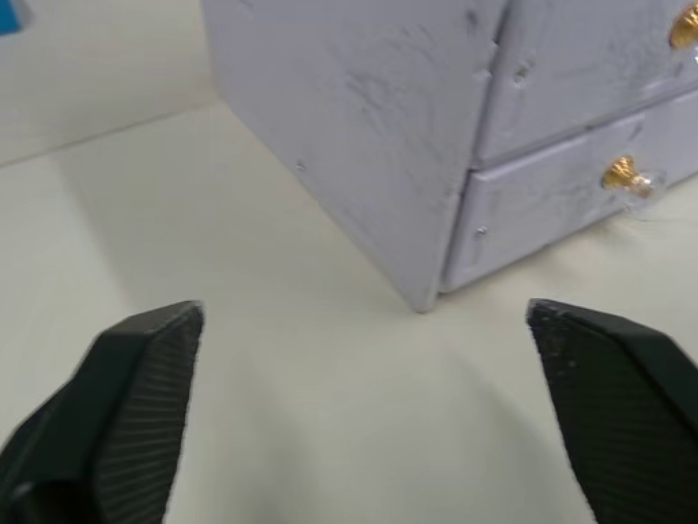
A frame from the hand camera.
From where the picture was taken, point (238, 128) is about 27.5 centimetres away.
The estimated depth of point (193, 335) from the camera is 9.6 centimetres.
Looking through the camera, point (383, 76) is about 15.5 centimetres away.
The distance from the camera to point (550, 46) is 12.6 centimetres.
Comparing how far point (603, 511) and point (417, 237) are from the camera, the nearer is point (603, 511).
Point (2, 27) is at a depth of 33.0 centimetres.
